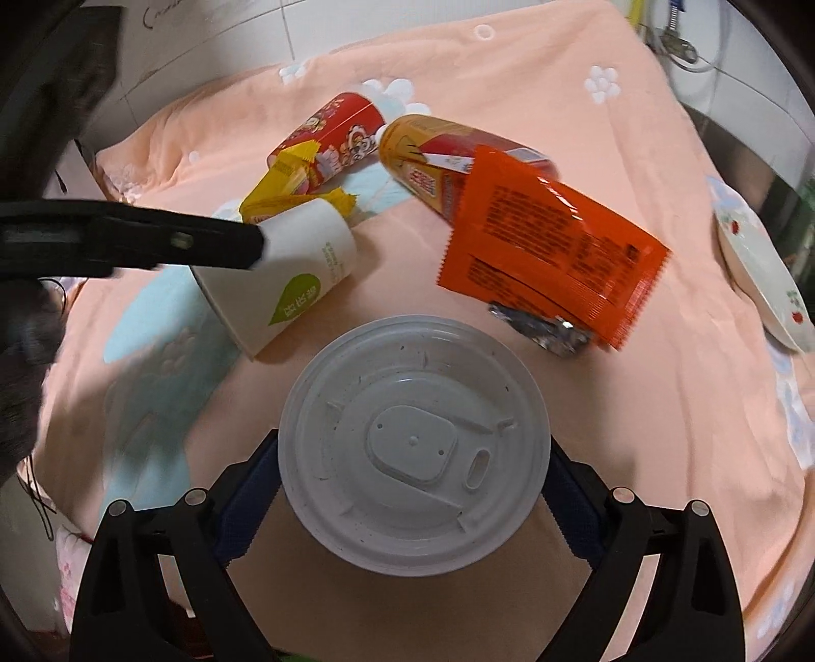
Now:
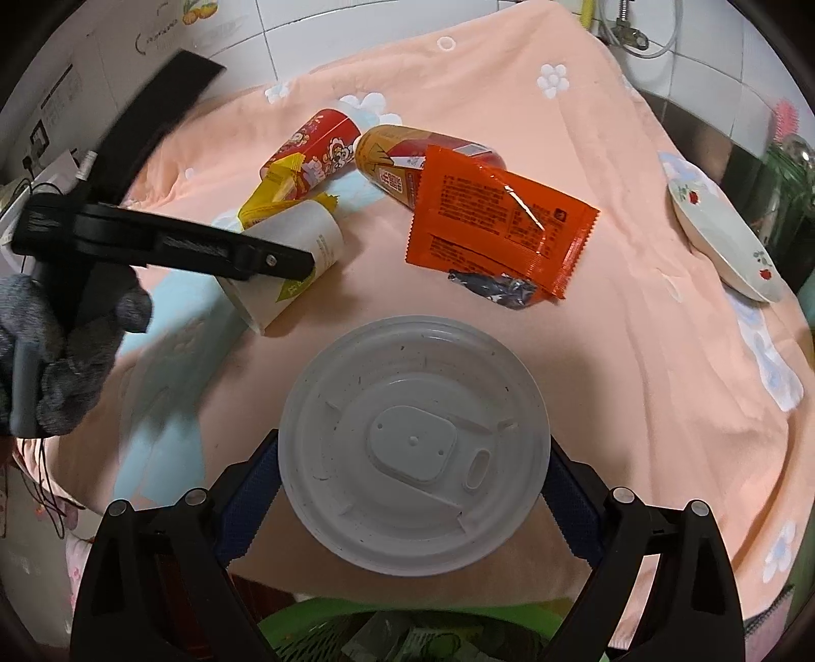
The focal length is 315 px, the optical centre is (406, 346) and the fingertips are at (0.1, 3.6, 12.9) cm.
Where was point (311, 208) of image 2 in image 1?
[319, 207]
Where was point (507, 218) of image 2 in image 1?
[571, 249]
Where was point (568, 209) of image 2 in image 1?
[640, 246]
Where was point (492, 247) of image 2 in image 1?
[548, 282]
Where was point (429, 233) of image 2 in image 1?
[469, 254]
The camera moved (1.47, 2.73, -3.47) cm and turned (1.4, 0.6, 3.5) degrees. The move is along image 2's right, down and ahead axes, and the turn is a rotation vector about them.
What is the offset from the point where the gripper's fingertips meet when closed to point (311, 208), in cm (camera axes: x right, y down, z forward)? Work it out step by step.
Match in image 1: (319, 207)
Lens distortion: too large to triangulate
Estimated depth ≈ 19.5 cm
Right of the camera ≈ -6.5 cm
Down from the camera ≈ -9.5 cm
Offset = (right, down, depth) - fingertips = (-6.5, -9.5, 19.5) - (0.1, 3.6, 12.9) = (-6.6, -13.1, 6.6) cm
Would closing now pinch that exact spot? no
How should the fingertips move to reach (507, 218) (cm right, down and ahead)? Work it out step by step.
Match in image 1: (571, 249)
Lens distortion: too large to triangulate
Estimated depth ≈ 16.5 cm
Right of the camera ≈ 5.9 cm
Down from the camera ≈ -7.4 cm
Offset = (right, down, depth) - fingertips = (5.9, -7.4, 16.5) - (0.1, 3.6, 12.9) = (5.8, -11.0, 3.6) cm
Would closing now pinch that exact spot? no
